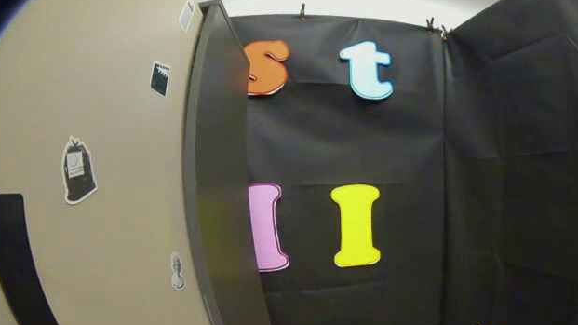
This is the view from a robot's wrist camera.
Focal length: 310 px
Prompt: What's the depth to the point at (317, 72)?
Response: 90.5 centimeters

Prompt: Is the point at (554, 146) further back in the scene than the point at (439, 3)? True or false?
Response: False

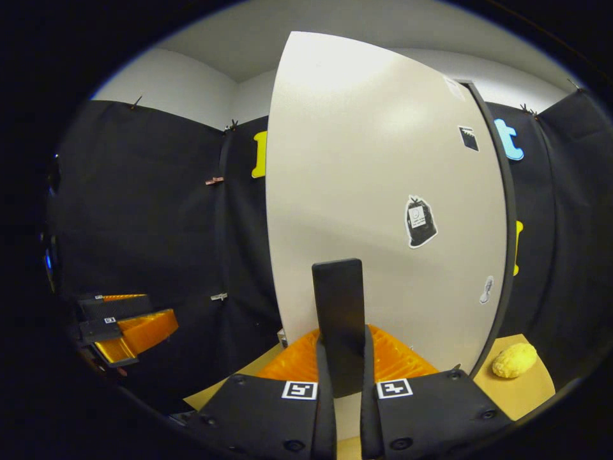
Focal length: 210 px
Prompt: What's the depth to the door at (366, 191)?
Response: 14.8 centimeters

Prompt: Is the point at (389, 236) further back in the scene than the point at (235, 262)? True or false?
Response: False

